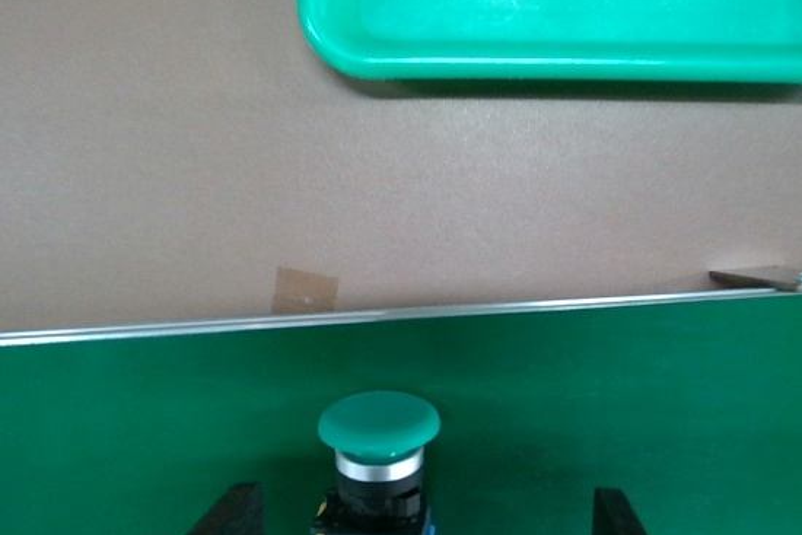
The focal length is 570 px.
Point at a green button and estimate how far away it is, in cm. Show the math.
Pixel: (374, 426)
Edges: (318, 427), (439, 427)
Span in the image = 439 - 318 = 121 px
Real span ~ 3.8 cm
Distance from the camera = focal length * real span / span in the image = 570 * 3.8 / 121 = 17.9 cm
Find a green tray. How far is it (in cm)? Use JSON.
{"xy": [785, 13], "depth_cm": 24.7}
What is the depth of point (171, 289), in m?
0.27
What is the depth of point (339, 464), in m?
0.18
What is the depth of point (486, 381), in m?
0.20
